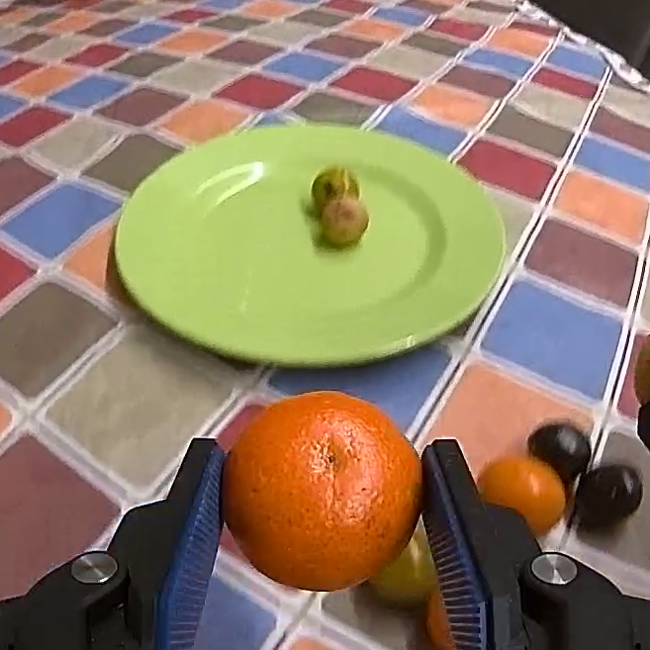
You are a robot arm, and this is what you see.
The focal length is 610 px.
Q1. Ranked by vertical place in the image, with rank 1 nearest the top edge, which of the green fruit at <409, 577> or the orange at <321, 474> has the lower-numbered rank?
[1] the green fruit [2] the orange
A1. [2]

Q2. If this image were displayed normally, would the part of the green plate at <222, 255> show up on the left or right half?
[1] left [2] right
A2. [1]

